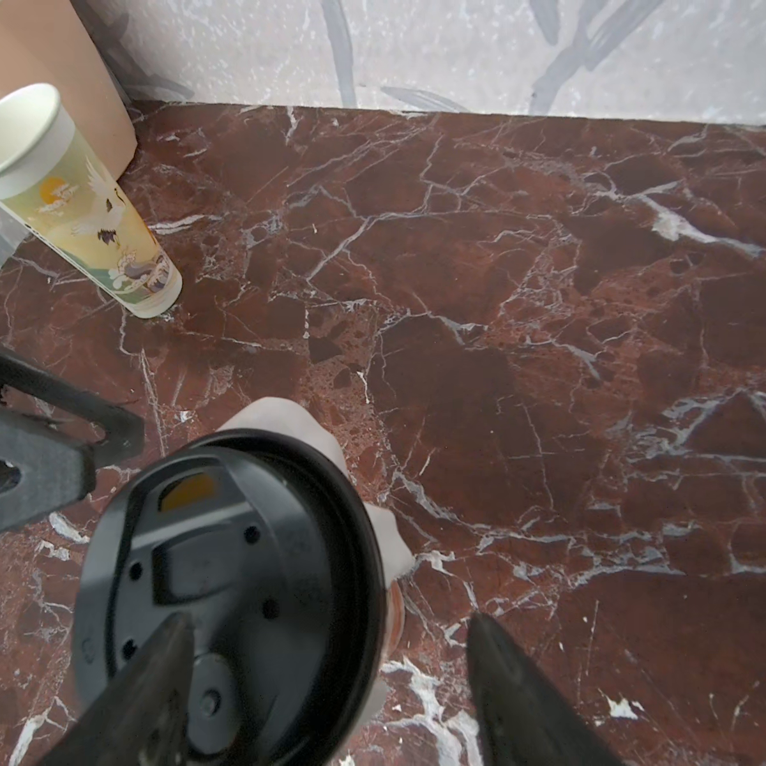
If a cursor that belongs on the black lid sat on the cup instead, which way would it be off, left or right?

Left

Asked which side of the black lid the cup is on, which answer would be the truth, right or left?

Left

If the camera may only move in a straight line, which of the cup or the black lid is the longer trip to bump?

The cup

